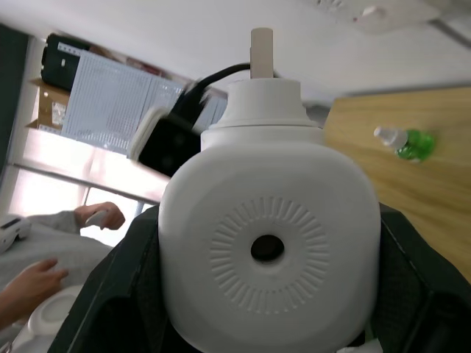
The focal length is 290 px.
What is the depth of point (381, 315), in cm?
7.3
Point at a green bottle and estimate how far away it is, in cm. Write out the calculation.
Position in the image: (413, 145)
Endpoints: (399, 158), (406, 130)
Size in pixels = √((406 - 399)² + (158 - 130)²) = 29 px
Real size ≈ 3.9 cm
Distance = focal length × real size / size in pixels = 290 × 3.9 / 29 = 39.0 cm
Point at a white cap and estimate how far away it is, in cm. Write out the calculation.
Position in the image: (393, 137)
Endpoints: (389, 146), (391, 128)
Size in pixels = √((391 - 389)² + (146 - 128)²) = 18 px
Real size ≈ 2.4 cm
Distance = focal length × real size / size in pixels = 290 × 2.4 / 18 = 38.7 cm
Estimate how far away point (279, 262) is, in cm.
7.4
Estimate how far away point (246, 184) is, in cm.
7.0
